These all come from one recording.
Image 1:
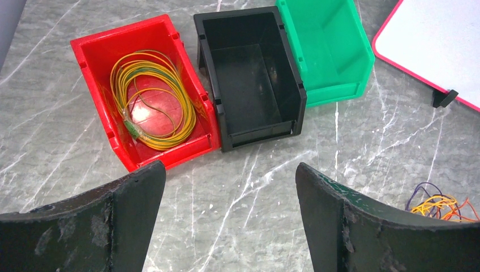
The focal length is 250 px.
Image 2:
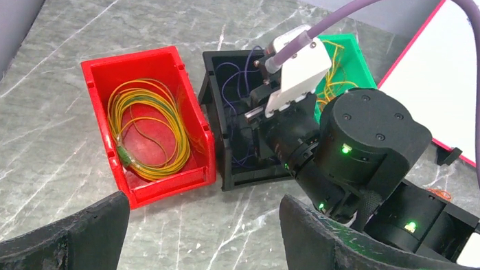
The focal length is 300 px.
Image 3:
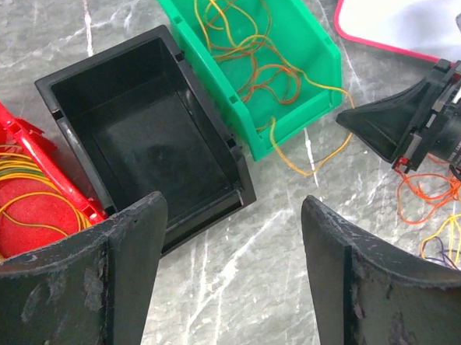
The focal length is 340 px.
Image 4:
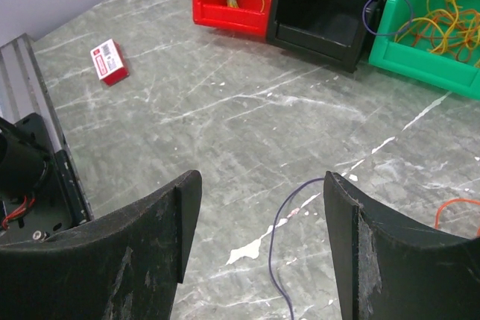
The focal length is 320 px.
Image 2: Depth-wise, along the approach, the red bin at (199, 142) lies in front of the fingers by 17.8 cm.
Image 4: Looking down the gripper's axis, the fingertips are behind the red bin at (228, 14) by 31.4 cm.
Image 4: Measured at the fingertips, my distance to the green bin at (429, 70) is 26.2 cm.
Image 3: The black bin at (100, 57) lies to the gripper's left.
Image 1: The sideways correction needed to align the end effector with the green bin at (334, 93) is 15.0 cm right.
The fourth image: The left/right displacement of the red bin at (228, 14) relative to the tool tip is 5.5 cm left.
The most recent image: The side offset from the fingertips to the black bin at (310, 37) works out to 4.6 cm right.
